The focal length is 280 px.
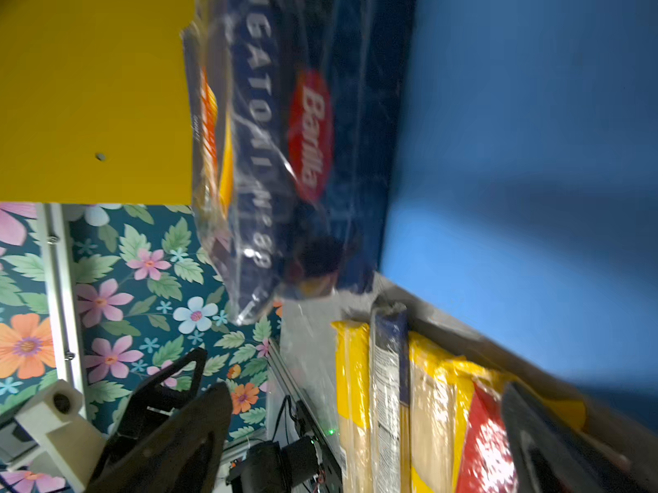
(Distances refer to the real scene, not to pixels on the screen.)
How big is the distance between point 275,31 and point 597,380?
0.425ft

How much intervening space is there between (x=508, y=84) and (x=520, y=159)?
22mm

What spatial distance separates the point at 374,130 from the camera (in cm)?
11.1

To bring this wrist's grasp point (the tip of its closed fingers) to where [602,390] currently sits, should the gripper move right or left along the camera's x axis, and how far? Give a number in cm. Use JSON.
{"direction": "right", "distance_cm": 5.8}

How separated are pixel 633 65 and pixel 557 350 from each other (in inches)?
2.66

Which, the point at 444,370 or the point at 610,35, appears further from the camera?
the point at 444,370

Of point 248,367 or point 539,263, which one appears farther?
point 248,367

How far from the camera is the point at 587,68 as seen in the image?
58 millimetres

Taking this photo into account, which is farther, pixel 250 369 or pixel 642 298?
pixel 250 369

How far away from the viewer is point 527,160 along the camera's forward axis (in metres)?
0.072

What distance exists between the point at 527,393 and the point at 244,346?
807 millimetres

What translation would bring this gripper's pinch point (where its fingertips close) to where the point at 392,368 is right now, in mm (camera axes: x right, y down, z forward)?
(60, 77, 204)

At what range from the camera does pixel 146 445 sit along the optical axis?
7.2 cm

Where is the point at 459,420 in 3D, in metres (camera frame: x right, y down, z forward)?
(0.119, 0.147, 0.242)

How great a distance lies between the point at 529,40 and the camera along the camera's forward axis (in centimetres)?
6.9

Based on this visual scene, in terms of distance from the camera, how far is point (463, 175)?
0.093 meters

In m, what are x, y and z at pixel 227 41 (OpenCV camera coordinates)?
(-0.031, -0.061, 0.089)

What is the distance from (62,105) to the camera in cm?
23.2

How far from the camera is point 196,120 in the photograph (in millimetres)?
240

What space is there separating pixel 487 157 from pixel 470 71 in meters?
0.029

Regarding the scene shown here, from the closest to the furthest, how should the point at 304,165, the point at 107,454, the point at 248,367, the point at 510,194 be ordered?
the point at 510,194
the point at 304,165
the point at 107,454
the point at 248,367

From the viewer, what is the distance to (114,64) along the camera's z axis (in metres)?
0.238

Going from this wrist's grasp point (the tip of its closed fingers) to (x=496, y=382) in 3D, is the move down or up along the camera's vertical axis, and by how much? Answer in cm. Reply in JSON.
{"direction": "down", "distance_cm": 5.6}

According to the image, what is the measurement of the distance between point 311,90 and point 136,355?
0.785 metres

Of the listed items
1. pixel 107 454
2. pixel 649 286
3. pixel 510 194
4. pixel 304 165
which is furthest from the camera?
pixel 107 454

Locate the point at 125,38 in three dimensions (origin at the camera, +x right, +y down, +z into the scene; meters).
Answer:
(-0.159, -0.155, 0.236)

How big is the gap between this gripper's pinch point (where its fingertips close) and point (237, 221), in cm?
7.3
